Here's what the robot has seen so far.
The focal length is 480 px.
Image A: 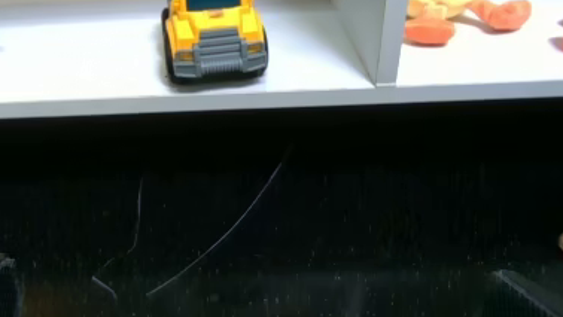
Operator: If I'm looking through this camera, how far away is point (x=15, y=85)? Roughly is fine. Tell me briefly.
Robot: The range from the camera to point (x=15, y=85) is 30 cm.
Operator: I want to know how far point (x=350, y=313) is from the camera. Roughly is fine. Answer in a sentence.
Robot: Relative to the camera, point (x=350, y=313) sits at a depth of 28 cm.
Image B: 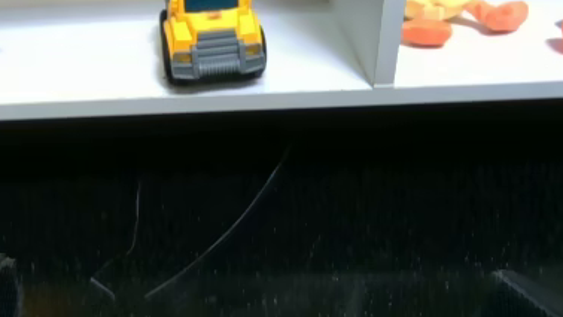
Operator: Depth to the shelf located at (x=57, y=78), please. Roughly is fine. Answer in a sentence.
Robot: Looking through the camera, the shelf located at (x=57, y=78) is about 31 cm away.
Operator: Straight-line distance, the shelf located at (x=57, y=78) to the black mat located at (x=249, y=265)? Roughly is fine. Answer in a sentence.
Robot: The straight-line distance between the shelf located at (x=57, y=78) and the black mat located at (x=249, y=265) is 18 cm.
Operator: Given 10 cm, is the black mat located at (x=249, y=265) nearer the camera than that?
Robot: No
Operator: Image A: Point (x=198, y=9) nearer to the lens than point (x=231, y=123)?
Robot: Yes
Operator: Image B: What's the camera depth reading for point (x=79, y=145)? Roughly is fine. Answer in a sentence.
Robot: Judging by eye, point (x=79, y=145) is 42 cm from the camera.
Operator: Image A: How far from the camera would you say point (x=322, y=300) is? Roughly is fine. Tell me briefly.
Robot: The camera is separated from point (x=322, y=300) by 29 cm.
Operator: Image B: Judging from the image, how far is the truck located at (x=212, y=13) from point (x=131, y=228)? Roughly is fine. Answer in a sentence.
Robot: A straight line from the truck located at (x=212, y=13) to point (x=131, y=228) would be 16 cm long.
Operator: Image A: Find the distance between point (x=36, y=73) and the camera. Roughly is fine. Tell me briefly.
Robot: Measured from the camera, point (x=36, y=73) is 32 cm away.
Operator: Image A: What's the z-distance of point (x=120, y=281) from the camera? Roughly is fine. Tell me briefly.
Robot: Looking through the camera, point (x=120, y=281) is about 29 cm away.
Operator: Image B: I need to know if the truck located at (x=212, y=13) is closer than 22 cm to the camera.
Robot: No
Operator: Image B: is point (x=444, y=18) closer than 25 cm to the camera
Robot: No
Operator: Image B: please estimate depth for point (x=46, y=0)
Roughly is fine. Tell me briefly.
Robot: Measured from the camera, point (x=46, y=0) is 43 cm away.
